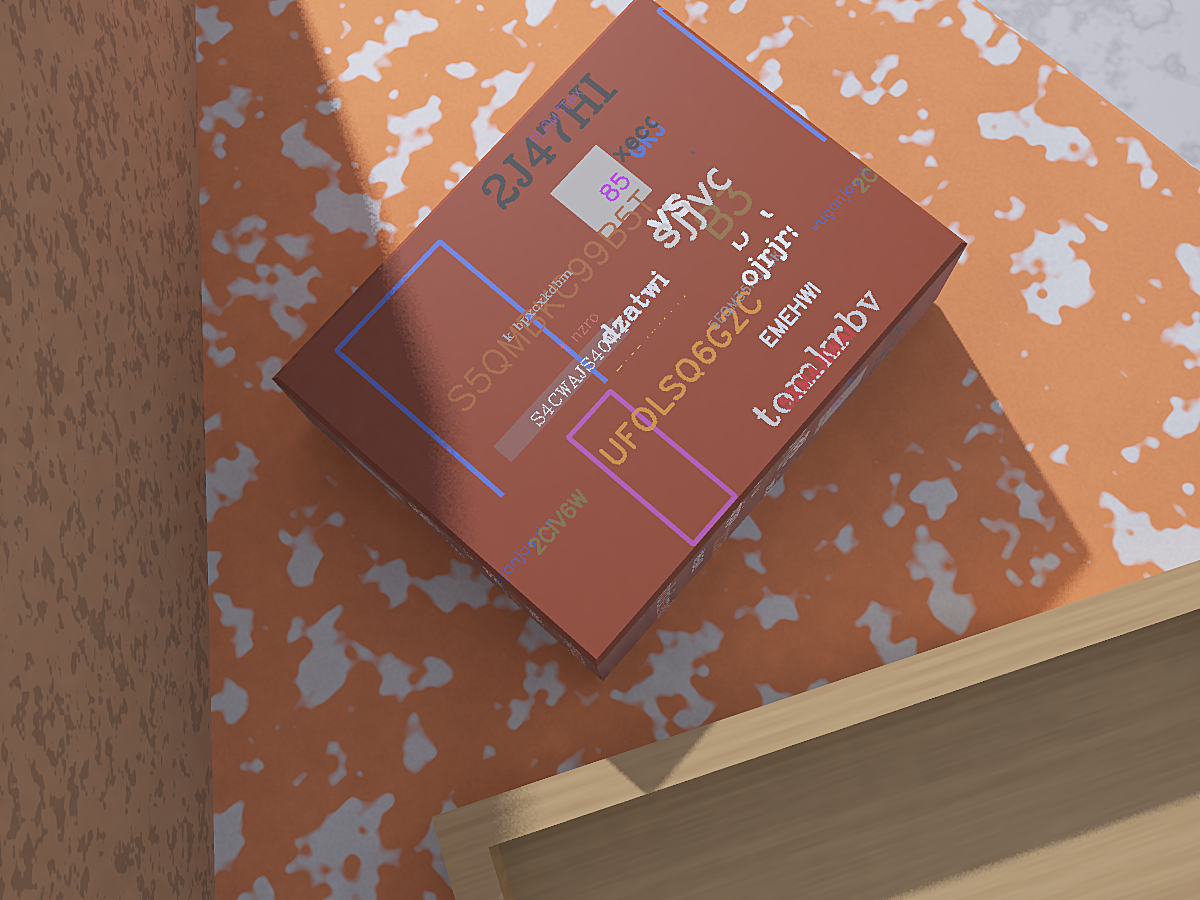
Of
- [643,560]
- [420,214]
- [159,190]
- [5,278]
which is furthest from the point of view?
[420,214]

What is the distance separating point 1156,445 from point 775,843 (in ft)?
0.31

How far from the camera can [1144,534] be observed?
0.821ft

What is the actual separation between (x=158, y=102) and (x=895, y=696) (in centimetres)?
15.5

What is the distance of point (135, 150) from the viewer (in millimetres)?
235

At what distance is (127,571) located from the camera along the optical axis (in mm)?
214

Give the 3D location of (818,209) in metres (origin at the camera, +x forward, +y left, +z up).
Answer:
(0.236, -0.035, 0.038)

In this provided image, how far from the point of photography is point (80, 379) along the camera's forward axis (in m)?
0.20

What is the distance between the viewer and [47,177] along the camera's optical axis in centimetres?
19.7

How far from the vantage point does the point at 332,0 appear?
0.28 meters

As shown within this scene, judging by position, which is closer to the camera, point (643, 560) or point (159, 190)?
point (643, 560)

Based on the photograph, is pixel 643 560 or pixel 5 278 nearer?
pixel 5 278

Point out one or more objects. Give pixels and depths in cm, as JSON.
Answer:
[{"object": "box", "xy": [621, 330], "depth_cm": 23.2}]

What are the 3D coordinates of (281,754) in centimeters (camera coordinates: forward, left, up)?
(24.7, 5.3, -5.1)

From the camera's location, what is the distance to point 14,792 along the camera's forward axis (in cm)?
17.0

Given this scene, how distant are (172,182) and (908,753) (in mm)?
156

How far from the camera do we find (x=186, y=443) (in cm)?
24.9

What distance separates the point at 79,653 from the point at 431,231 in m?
0.09
